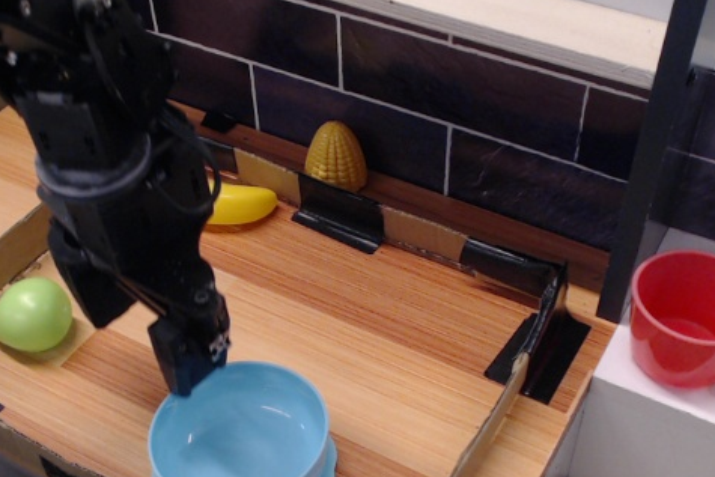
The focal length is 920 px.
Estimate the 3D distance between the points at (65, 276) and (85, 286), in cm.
0.9
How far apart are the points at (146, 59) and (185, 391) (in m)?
0.138
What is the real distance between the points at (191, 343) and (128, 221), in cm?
5.3
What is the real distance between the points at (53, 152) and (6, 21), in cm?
7.6
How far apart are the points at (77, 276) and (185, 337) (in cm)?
6.8
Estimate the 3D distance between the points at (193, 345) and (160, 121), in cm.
8.4
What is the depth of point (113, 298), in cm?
40.2
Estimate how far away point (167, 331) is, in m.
0.338
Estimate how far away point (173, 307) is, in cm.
34.0
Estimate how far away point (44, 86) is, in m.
0.282
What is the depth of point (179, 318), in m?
0.340
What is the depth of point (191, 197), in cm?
34.3
